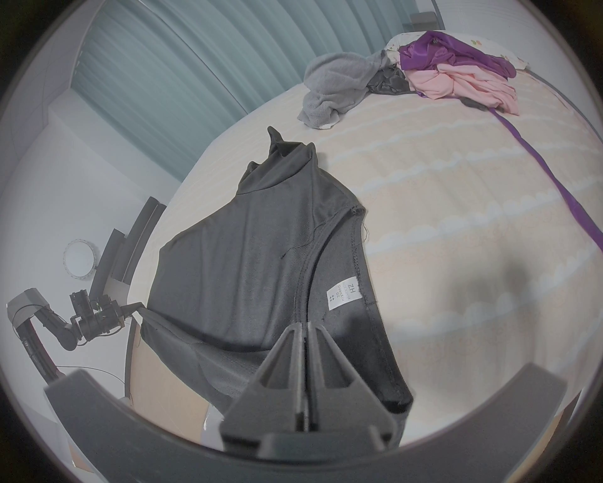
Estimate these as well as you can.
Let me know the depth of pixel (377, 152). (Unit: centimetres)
19.4 cm.
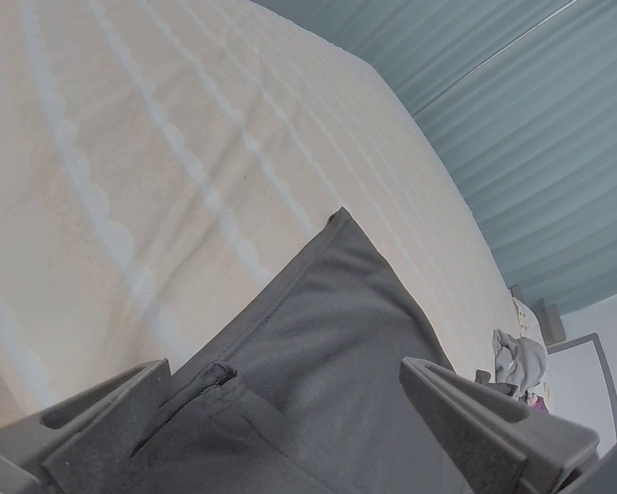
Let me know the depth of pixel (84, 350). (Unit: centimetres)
9.2 cm.
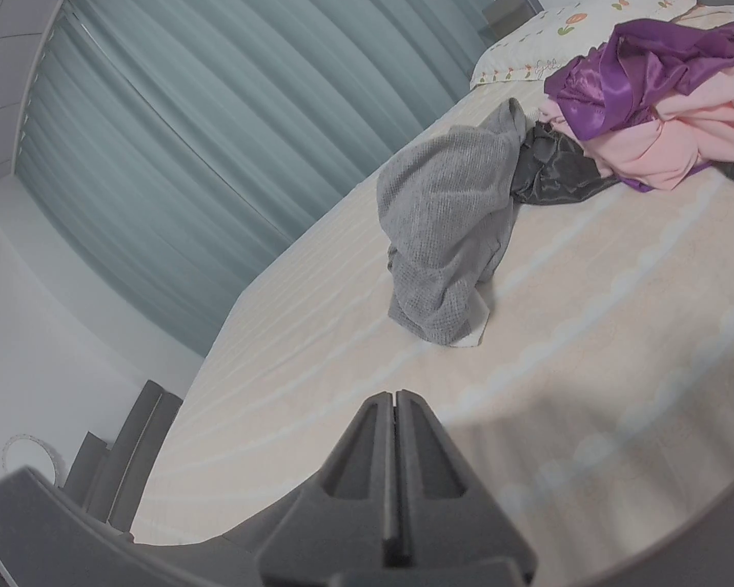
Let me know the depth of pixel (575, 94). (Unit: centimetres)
16.6 cm.
